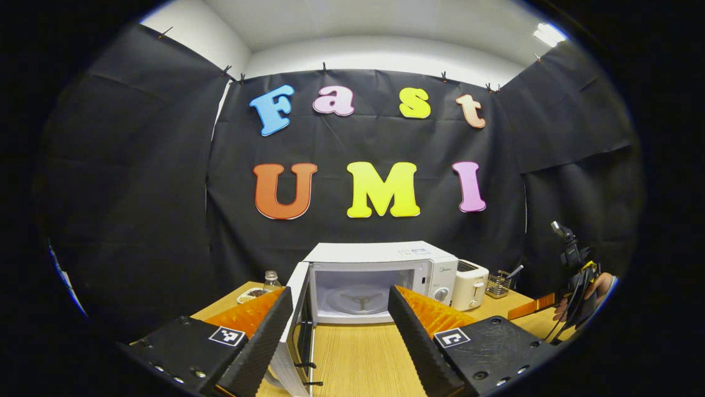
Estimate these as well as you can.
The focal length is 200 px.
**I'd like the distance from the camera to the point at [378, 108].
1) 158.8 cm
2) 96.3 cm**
2

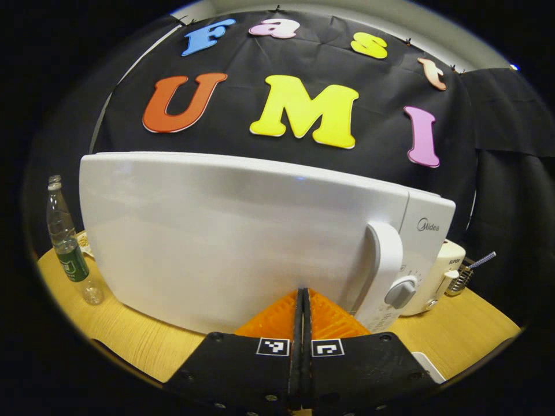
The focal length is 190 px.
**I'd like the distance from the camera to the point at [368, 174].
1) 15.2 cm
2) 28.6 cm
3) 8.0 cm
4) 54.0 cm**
4

